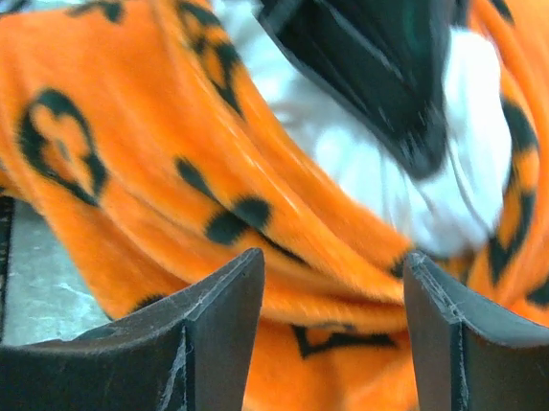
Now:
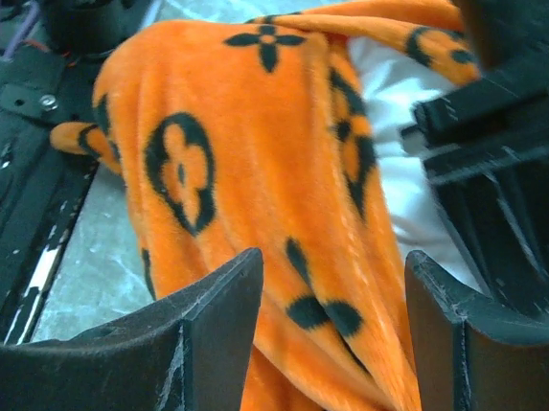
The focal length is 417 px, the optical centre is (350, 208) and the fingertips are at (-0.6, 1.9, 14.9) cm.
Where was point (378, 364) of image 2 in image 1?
[301, 241]
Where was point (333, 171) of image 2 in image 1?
[200, 82]
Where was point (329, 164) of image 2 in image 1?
[194, 78]
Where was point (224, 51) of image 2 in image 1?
[68, 21]
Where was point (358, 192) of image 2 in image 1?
[229, 93]
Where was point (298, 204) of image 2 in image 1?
[176, 126]
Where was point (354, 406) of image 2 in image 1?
[309, 305]
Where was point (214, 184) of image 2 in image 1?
[95, 145]
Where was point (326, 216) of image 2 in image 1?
[205, 125]
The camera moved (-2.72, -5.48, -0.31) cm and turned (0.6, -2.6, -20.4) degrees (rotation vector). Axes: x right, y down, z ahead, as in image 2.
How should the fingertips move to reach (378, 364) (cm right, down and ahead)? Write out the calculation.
Same point in image 1: (301, 241)
Lens distortion: small
With the camera's turn undone = (301, 241) rotated by (-0.6, 2.6, 20.4) degrees = (311, 229)
Parallax in y = 229 - 364 = -135 px
Pixels from centre = 229 - 208 = 21 px
Depth = (focal length * move down - pixels from centre * move ahead) / parallax = (417 * (-5.48) - 21 * (-0.31)) / (-135) = (-2285.16 - (-6.51)) / (-135) = -2278.65 / (-135) = 16.9 cm
Right of the camera = (x - centre x) * depth / focal length = (378 - 350) * 16.9 / 417 = 1.1 cm
Down from the camera = (y - centre y) * depth / focal length = (364 - 208) * 16.9 / 417 = 6.3 cm
Offset = (right, down, depth) - fingertips = (1.1, 6.3, 16.9) - (-0.6, 1.9, 14.9) = (1.7, 4.4, 2.0) cm
Would the fingertips close on that exact spot? no
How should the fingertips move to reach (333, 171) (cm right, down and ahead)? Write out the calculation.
Same point in image 1: (200, 82)
Lens distortion: small
With the camera's turn undone = (200, 82) rotated by (-0.6, 2.6, 20.4) degrees = (273, 48)
Parallax in y = 48 - 171 = -123 px
Pixels from centre = 48 - 208 = -160 px
Depth = (focal length * move down - pixels from centre * move ahead) / parallax = (417 * (-5.48) - (-160) * (-0.31)) / (-123) = (-2285.16 - 49.6) / (-123) = -2334.76 / (-123) = 19.0 cm
Right of the camera = (x - centre x) * depth / focal length = (333 - 350) * 19.0 / 417 = -0.8 cm
Down from the camera = (y - centre y) * depth / focal length = (171 - 208) * 19.0 / 417 = -1.7 cm
Offset = (right, down, depth) - fingertips = (-0.8, -1.7, 19.0) - (-0.6, 1.9, 14.9) = (-0.2, -3.6, 4.1) cm
Would the fingertips close on that exact spot? no
